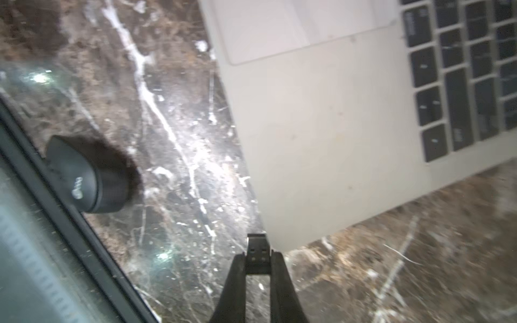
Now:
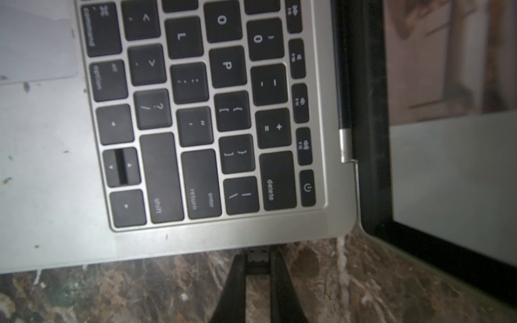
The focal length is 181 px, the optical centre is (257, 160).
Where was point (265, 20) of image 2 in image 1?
out of view
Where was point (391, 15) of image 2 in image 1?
out of view
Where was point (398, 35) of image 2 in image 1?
out of view
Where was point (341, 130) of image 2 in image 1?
out of view
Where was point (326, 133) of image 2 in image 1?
out of view
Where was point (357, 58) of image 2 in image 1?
out of view
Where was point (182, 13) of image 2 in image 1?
out of view
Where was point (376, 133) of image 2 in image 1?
out of view
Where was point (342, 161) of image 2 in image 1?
out of view
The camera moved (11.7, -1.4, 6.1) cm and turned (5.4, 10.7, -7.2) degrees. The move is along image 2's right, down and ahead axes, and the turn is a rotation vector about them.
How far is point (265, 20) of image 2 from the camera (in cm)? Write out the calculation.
In image 1: out of view, so can't triangulate
Depth by eye ≈ 8.2 cm
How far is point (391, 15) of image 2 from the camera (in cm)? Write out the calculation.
In image 1: out of view, so can't triangulate
Depth by eye ≈ 6.6 cm
